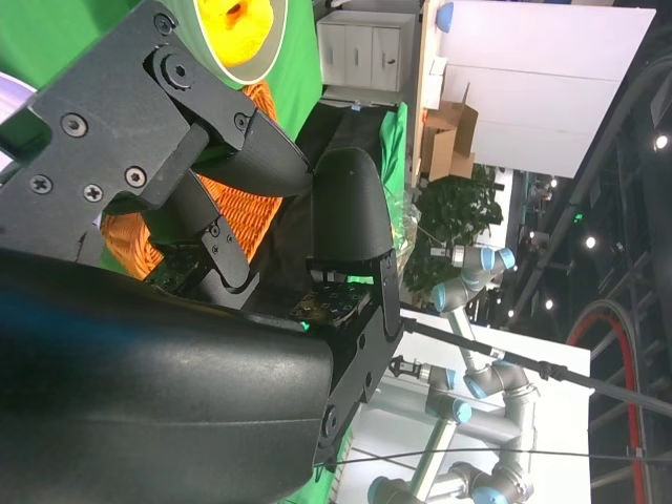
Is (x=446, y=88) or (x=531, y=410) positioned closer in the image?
(x=531, y=410)

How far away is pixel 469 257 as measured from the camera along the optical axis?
140.6 centimetres

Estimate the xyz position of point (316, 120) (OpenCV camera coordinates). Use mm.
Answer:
(-88, -460, 1435)

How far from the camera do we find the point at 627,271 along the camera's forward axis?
4.729 meters

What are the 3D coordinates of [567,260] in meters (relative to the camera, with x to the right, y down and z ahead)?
(3.258, 0.142, 5.854)

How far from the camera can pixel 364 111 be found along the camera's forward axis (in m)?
1.453

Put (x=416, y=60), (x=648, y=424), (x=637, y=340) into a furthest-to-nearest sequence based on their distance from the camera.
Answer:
(x=637, y=340) → (x=648, y=424) → (x=416, y=60)

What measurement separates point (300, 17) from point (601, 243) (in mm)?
6092

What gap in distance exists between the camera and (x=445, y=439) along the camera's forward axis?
1.412 meters

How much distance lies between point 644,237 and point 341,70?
424.6 cm

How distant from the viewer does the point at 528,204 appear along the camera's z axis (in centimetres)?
590.9

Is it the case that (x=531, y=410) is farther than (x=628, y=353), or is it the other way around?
(x=628, y=353)

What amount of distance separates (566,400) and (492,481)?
66.4cm

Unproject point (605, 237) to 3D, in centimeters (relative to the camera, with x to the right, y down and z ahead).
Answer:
(364.1, -18.3, 558.9)

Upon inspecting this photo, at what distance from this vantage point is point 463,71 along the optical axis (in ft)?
8.204

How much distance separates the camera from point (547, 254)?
5871 millimetres

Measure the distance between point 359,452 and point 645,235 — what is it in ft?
14.837

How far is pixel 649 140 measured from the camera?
4.708m

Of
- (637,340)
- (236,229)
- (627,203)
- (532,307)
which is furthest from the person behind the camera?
(532,307)

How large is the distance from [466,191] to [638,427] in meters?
3.075

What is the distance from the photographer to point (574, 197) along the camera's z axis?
18.777 ft

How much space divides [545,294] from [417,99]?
15.530ft

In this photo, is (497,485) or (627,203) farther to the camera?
(627,203)
